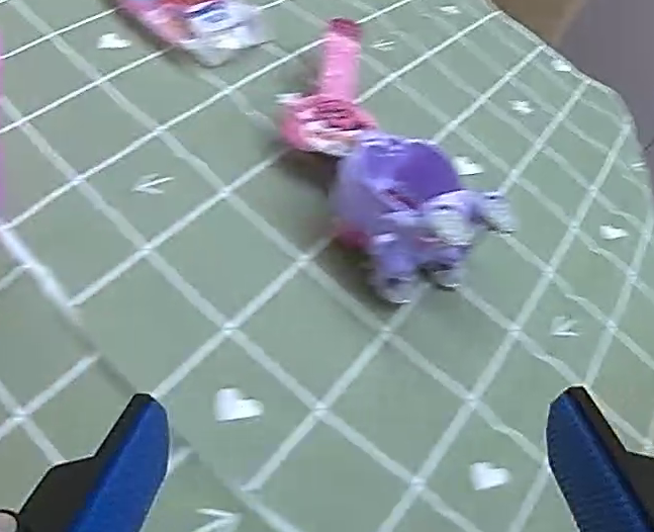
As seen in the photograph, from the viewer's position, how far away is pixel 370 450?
23.9cm

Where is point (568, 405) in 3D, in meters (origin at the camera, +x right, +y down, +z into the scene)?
(0.042, 0.025, 0.102)

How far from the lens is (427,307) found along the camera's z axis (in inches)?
11.31

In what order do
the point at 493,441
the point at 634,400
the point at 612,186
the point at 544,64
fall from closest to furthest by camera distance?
the point at 493,441
the point at 634,400
the point at 612,186
the point at 544,64

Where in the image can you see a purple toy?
[412,210]

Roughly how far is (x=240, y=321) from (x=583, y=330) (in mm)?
184

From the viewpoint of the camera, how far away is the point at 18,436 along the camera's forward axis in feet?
0.639

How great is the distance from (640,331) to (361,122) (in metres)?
0.201

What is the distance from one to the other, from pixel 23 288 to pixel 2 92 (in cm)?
11.5

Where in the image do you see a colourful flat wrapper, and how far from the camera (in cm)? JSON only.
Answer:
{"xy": [180, 3], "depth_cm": 33.4}

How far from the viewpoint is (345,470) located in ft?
0.756

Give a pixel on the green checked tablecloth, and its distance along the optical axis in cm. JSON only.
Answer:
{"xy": [180, 251], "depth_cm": 26.0}

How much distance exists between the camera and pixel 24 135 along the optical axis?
0.264 metres

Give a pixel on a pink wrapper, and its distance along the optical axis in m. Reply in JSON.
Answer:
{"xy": [327, 99], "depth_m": 0.319}

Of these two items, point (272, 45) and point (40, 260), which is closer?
point (40, 260)

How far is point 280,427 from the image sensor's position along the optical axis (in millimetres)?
232

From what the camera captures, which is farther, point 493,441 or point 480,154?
point 480,154

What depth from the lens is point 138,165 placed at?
0.277 metres

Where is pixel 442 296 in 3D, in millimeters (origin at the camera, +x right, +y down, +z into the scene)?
(55, 15, 294)

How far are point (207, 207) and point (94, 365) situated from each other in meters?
0.092

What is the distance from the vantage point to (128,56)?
0.315 metres
